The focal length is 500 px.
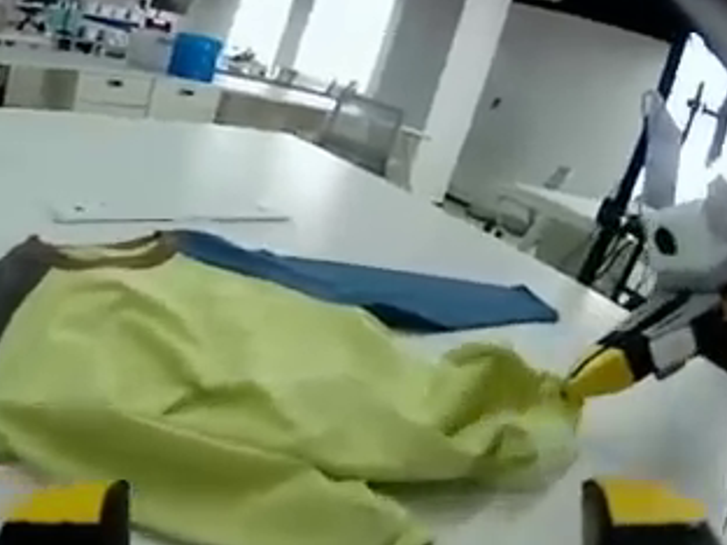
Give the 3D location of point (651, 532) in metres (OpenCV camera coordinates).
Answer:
(0.060, 0.054, 0.078)

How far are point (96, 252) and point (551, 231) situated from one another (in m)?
2.481

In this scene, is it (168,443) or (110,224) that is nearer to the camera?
(168,443)

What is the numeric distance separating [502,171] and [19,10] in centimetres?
597.3

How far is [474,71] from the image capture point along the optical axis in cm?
451.8

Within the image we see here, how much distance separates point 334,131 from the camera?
120.13 inches

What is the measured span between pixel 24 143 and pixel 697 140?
2.174 metres

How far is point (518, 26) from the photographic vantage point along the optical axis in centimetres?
486.5

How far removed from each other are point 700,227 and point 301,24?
21.506 feet

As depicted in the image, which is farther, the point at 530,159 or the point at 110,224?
the point at 530,159

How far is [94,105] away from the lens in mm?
2000

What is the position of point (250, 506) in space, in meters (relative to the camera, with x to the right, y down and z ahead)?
(-0.047, 0.099, 0.186)

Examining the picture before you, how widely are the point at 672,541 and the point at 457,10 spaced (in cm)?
477.7

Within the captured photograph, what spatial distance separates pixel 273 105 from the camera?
290.5 centimetres

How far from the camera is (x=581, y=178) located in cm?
463.1

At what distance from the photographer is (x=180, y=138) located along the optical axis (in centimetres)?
87.2

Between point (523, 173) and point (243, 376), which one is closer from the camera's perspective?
point (243, 376)

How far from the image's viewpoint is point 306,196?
2.430 feet

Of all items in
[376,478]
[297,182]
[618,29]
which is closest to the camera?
[376,478]

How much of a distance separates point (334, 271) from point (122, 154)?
1.349 feet

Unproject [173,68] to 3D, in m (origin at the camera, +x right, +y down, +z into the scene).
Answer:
(-1.072, -1.163, 2.472)

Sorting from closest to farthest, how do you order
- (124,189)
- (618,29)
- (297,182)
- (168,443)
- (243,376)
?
(168,443), (243,376), (124,189), (297,182), (618,29)

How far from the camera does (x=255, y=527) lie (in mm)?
181
